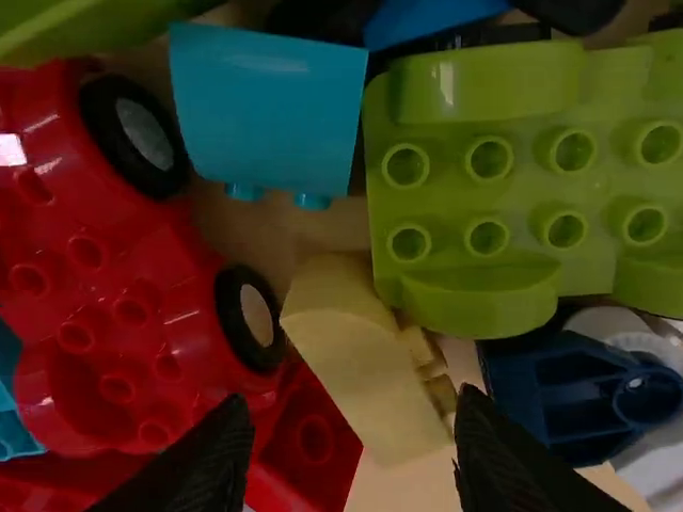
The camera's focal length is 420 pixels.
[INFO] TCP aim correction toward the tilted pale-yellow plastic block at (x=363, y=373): 0.2 centimetres to the right; 1.2 centimetres up.
